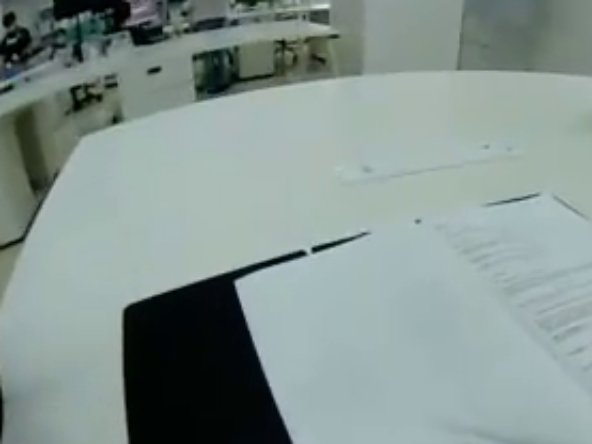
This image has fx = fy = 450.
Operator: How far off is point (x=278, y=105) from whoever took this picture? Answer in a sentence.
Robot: Measured from the camera, point (x=278, y=105) is 36.3 inches away.
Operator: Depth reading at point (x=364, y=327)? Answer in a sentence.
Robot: From the lens, point (x=364, y=327) is about 12.9 inches away.
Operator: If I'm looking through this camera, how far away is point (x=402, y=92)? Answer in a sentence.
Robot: Measured from the camera, point (x=402, y=92) is 37.5 inches away.
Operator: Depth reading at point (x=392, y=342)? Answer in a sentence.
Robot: Judging by eye, point (x=392, y=342) is 12.1 inches from the camera.
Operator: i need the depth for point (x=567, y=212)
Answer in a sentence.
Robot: Along the camera's viewing axis, point (x=567, y=212) is 17.2 inches out.
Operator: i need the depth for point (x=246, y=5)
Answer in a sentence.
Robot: The z-distance from the camera to point (x=246, y=5) is 210.2 inches.
